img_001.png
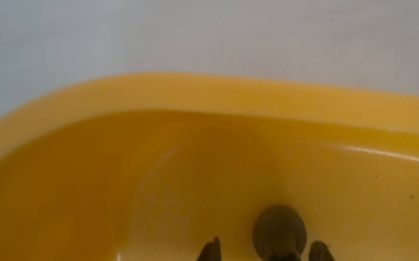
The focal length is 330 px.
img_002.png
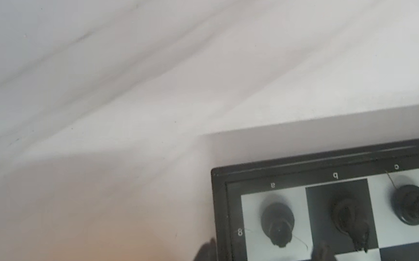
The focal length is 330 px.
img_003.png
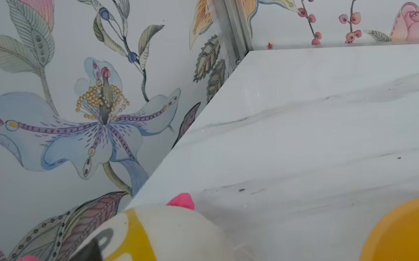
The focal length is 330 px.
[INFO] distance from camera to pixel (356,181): 265 mm
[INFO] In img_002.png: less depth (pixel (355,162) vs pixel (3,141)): Pixel (355,162)
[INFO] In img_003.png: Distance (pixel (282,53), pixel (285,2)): 84 mm
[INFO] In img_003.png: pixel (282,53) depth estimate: 484 mm
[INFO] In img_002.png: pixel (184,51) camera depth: 214 mm
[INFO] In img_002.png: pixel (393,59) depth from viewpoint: 194 mm
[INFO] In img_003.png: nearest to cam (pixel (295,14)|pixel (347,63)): Pixel (347,63)
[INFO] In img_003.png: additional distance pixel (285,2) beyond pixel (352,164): 216 mm
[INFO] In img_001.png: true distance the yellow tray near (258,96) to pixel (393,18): 84 mm
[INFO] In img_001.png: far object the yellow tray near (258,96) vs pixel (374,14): Pixel (374,14)
